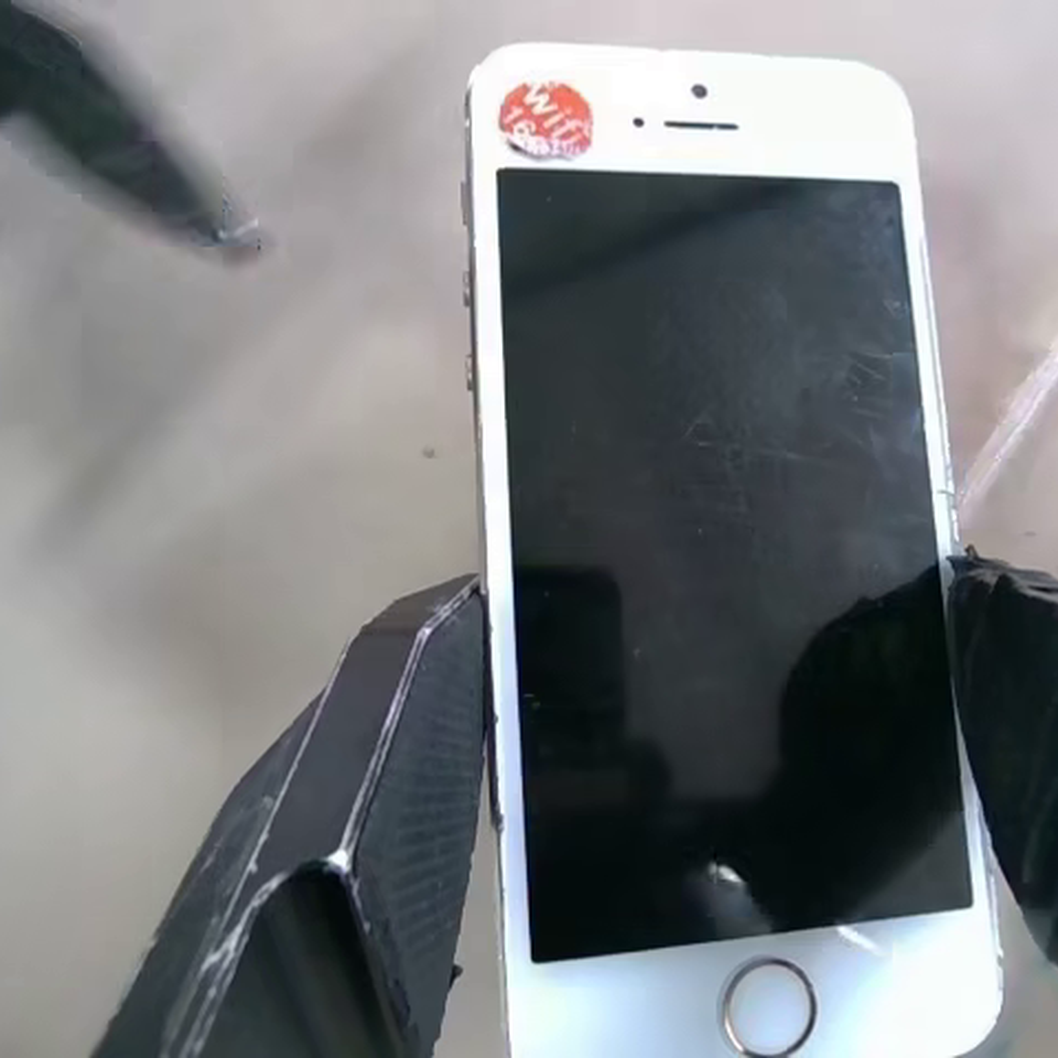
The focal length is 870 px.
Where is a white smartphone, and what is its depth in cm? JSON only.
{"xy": [746, 869], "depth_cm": 9.1}
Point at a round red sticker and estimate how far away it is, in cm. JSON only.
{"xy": [545, 115], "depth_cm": 10.5}
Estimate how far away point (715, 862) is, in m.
0.091
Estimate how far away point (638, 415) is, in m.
0.099
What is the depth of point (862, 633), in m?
0.097
